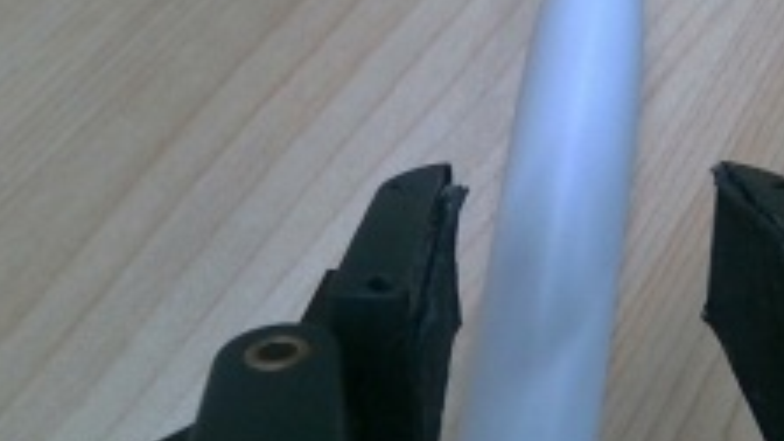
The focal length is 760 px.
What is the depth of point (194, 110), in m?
0.17
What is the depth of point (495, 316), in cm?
14.3
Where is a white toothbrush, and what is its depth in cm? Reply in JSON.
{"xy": [561, 253], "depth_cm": 14.2}
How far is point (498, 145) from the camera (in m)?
0.16
